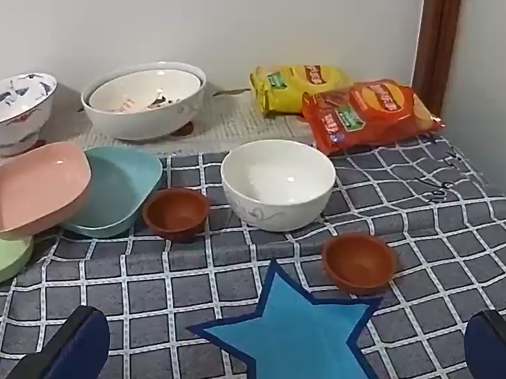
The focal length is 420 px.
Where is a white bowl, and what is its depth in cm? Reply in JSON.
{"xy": [277, 183], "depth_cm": 49.0}
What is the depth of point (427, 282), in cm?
39.7
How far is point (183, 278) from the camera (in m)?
0.391
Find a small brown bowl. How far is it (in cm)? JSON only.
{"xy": [360, 263], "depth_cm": 40.8}
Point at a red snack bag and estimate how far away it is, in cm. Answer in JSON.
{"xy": [367, 113], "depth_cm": 57.4}
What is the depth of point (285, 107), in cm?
65.0
